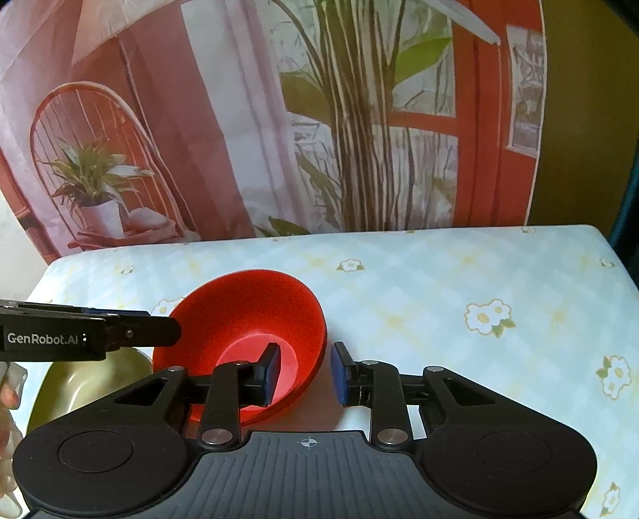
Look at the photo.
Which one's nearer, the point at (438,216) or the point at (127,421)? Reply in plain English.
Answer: In the comparison between the point at (438,216) and the point at (127,421), the closer to the camera is the point at (127,421).
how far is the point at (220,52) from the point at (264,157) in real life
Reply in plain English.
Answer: Taking depth into account, the point at (264,157) and the point at (220,52) are 14.8 centimeters apart.
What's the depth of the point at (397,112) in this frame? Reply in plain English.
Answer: The estimated depth of the point at (397,112) from the camera is 26.9 centimeters.
